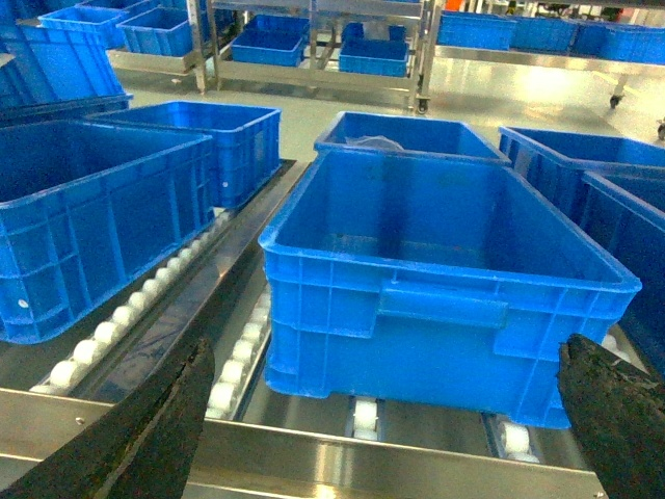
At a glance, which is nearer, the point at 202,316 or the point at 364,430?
the point at 364,430

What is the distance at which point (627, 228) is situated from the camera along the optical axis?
59.1cm

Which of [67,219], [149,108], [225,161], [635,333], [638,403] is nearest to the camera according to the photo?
[638,403]

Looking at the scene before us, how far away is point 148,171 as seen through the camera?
58.3 centimetres

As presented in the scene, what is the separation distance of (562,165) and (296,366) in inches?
24.54

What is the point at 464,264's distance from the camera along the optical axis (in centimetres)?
74.3

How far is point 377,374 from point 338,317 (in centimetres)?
7.6

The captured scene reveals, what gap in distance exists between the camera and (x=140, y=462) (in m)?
0.071

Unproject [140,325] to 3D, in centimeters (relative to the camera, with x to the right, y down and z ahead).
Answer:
(-25.8, 8.8, 53.6)

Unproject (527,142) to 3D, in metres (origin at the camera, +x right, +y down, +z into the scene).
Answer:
(0.412, -0.253, 0.913)

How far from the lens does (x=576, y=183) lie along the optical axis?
735 mm

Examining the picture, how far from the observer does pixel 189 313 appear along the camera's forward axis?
0.509 meters

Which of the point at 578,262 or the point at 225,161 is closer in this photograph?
the point at 578,262

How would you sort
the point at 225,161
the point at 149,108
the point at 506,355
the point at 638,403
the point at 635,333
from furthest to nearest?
the point at 149,108
the point at 225,161
the point at 635,333
the point at 506,355
the point at 638,403

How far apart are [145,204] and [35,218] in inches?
6.99

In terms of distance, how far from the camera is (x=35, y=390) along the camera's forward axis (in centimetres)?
41.8

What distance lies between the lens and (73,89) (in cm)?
101.3

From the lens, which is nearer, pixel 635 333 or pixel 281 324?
pixel 281 324

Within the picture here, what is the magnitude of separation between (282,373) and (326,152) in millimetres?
428

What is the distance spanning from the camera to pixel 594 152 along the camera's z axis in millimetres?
1054

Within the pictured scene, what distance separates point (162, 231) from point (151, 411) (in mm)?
616

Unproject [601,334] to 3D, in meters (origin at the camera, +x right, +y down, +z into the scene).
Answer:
(0.222, 0.065, 0.352)

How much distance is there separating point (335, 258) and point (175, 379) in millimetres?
258
